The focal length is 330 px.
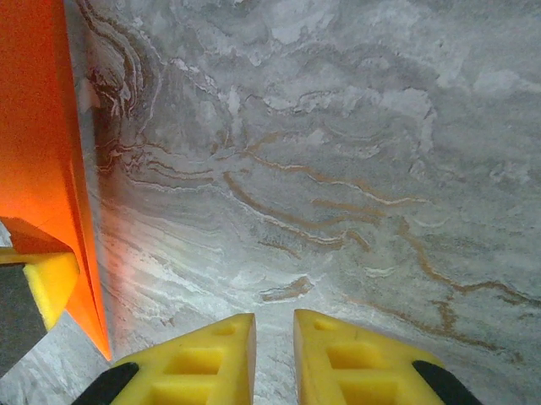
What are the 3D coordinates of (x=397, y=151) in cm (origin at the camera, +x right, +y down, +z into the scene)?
(3.4, -1.4, 9.0)

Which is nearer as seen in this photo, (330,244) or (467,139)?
(467,139)

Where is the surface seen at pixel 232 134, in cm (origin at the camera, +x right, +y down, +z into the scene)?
(-1.4, -2.5, 12.3)

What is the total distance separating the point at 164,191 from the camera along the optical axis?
15.2 cm

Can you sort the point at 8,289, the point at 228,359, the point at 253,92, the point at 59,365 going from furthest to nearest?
the point at 59,365 → the point at 8,289 → the point at 253,92 → the point at 228,359

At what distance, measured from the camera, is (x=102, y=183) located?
183mm

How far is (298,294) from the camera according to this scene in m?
0.117

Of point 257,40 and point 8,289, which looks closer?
point 257,40

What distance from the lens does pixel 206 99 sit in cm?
12.7

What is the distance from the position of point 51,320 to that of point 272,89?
0.146m

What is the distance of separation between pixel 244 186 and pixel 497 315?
86mm

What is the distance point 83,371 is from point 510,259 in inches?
11.21

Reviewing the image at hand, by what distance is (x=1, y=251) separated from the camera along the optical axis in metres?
0.167

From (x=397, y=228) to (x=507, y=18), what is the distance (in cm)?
5.5

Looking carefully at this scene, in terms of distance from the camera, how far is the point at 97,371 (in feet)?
0.758

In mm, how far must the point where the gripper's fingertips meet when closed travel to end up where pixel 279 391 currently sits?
56

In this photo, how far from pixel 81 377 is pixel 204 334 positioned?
0.240 meters

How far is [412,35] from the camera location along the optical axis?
0.273 feet

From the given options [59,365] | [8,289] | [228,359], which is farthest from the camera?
[59,365]

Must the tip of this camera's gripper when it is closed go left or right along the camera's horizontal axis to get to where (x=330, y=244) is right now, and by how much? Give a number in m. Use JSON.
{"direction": "right", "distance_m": 0.018}

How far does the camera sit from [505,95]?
74mm

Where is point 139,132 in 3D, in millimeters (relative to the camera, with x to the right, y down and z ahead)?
(-62, -34, 155)

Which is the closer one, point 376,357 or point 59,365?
point 376,357

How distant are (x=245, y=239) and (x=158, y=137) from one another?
0.207ft

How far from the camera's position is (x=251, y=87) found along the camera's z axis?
114 millimetres

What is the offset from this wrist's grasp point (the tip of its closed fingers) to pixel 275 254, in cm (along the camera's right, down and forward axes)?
(0.1, -1.7, 2.7)

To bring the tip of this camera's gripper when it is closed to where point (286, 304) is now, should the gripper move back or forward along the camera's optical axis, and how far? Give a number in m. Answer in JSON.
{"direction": "forward", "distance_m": 0.028}
